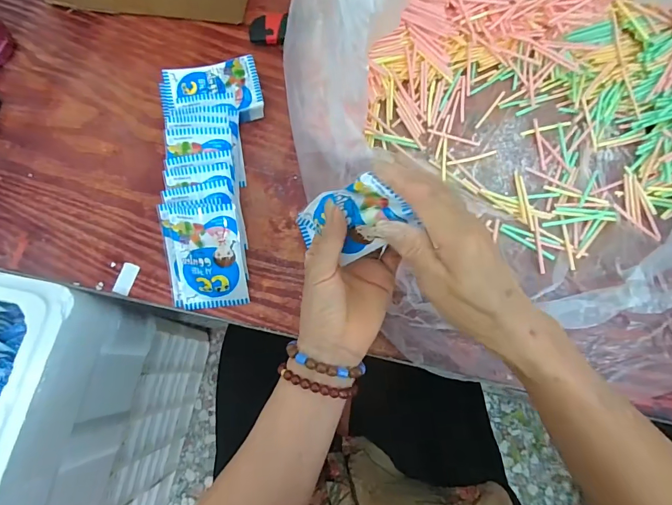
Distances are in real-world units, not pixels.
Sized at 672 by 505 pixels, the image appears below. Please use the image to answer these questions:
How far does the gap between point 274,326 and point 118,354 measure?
0.23 m

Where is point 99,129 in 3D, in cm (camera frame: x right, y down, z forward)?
(-27.4, -14.2, 43.2)

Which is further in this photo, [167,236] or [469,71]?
[469,71]

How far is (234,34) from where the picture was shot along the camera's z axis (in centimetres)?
48.0

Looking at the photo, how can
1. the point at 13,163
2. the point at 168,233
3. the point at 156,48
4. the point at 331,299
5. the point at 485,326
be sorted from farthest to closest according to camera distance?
the point at 156,48 > the point at 13,163 > the point at 168,233 > the point at 331,299 > the point at 485,326

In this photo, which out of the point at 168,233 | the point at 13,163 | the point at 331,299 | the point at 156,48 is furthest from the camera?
the point at 156,48

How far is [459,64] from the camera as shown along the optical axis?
47.4 centimetres

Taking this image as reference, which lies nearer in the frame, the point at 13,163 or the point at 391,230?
the point at 391,230

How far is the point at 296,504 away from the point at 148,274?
0.26 m

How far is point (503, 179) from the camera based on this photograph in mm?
448

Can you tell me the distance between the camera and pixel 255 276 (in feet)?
1.33

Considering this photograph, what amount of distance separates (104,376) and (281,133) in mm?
354

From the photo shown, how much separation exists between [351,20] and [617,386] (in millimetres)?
424

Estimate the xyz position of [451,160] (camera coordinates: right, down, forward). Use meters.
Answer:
(0.129, -0.105, 0.447)

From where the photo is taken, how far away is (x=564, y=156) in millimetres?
454

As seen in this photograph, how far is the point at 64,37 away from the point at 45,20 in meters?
0.04

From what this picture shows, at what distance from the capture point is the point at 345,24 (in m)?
0.34

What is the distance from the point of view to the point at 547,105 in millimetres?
477

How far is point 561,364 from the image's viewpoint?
27.4cm

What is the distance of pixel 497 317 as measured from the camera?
0.27 metres

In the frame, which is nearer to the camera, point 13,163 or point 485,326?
point 485,326

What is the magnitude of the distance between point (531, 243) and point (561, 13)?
267mm

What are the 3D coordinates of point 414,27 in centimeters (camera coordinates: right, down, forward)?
(9.3, -26.7, 46.1)
